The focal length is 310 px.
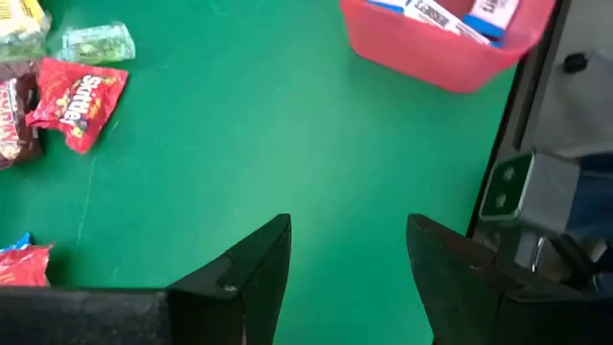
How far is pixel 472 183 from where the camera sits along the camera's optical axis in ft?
0.744

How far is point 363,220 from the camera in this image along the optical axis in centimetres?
22.8

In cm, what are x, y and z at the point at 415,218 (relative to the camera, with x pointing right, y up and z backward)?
(3.5, -1.4, -10.1)

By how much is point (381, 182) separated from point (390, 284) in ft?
0.239

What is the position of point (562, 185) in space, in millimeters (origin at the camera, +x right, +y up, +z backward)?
(139, -5, -168)

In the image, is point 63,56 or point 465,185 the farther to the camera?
point 63,56

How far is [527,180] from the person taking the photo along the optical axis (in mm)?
171

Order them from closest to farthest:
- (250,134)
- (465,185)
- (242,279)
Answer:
(242,279), (465,185), (250,134)

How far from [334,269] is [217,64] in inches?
7.76

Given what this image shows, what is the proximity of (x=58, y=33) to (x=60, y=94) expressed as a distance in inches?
3.32

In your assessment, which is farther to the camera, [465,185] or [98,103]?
[98,103]

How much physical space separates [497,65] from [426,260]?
0.525 ft

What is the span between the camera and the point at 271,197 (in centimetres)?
23.8

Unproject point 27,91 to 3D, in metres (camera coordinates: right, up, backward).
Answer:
(-0.243, 0.072, -0.264)

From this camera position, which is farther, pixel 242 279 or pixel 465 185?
pixel 465 185

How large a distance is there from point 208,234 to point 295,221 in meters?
0.068

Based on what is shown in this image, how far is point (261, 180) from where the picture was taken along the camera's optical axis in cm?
24.2

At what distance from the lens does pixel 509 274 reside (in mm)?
63

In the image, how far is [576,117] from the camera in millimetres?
991

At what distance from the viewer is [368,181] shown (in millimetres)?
234

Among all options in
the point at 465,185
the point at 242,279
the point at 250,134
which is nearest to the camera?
the point at 242,279

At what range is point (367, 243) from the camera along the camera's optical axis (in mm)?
224

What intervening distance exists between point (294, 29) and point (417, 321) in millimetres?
251
